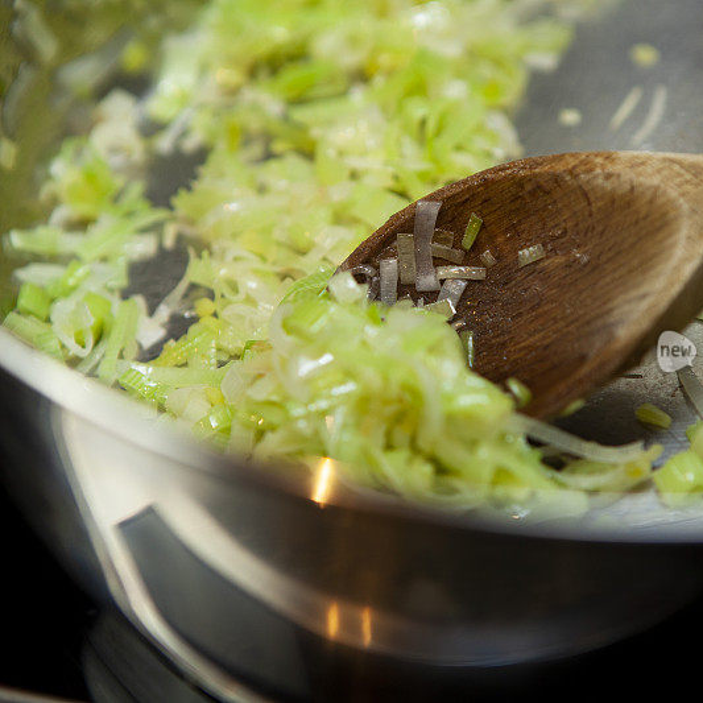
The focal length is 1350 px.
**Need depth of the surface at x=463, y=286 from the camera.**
24.1 centimetres

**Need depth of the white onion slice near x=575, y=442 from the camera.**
22.0 centimetres

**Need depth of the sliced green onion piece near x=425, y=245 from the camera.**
24.2 centimetres

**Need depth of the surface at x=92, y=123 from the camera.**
32.1 centimetres

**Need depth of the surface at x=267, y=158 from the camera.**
31.1 centimetres

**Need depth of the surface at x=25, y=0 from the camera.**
28.9 centimetres

